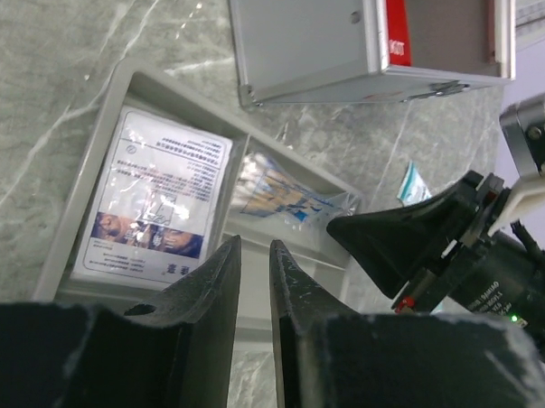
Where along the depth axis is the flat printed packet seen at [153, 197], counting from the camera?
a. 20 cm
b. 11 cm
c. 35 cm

a

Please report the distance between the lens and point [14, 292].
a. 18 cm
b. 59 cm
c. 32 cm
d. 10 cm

a

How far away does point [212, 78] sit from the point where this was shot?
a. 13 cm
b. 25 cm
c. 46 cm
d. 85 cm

b

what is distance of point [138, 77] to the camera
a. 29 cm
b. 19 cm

b

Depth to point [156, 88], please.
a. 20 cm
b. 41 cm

a

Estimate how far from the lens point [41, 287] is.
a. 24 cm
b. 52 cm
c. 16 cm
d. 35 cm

c

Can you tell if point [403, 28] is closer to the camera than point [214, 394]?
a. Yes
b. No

b

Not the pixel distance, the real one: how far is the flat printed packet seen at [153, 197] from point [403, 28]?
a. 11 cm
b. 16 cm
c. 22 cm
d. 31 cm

d

